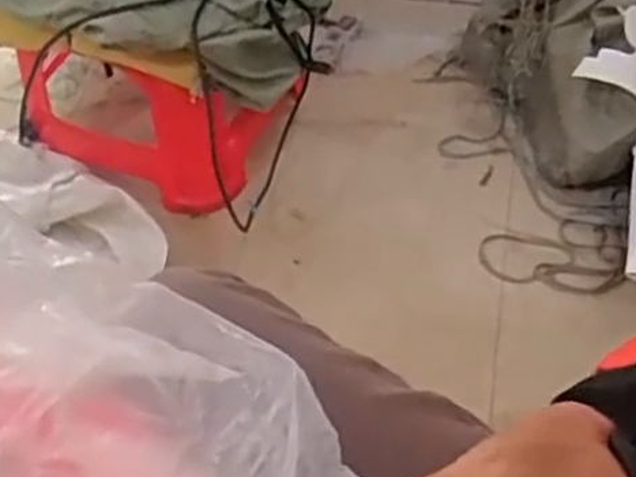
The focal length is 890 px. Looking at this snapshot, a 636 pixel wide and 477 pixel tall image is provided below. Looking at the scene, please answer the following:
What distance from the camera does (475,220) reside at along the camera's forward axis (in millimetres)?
1116

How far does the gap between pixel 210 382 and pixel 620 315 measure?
788 millimetres

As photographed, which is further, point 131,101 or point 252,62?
point 131,101

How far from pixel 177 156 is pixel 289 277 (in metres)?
0.193

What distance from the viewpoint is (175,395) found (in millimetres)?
357

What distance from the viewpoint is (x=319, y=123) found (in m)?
1.228

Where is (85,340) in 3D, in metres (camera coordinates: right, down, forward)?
(-0.093, 0.040, 0.354)

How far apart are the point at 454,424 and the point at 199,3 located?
0.574m

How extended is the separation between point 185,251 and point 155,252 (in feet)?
0.339

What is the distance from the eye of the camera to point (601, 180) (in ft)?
3.765

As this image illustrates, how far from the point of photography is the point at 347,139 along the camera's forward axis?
1210 mm

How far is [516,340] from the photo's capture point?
1.007m

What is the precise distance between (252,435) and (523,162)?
35.97 inches

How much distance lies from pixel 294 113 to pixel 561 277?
0.420 m

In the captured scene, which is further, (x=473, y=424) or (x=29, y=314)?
(x=473, y=424)

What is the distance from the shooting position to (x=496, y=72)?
4.059 feet

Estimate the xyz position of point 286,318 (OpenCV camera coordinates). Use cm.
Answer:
(-1.7, 4.1, 46.8)

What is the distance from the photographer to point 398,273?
3.455 ft

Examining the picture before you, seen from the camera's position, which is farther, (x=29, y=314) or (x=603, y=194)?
(x=603, y=194)

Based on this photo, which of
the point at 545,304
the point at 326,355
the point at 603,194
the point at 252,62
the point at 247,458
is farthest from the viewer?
the point at 603,194

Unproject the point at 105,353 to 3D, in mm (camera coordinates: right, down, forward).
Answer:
(-85, 46, 355)

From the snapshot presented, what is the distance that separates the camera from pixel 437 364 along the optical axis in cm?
95.7

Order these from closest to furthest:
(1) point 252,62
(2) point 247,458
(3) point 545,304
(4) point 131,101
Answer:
(2) point 247,458, (1) point 252,62, (3) point 545,304, (4) point 131,101
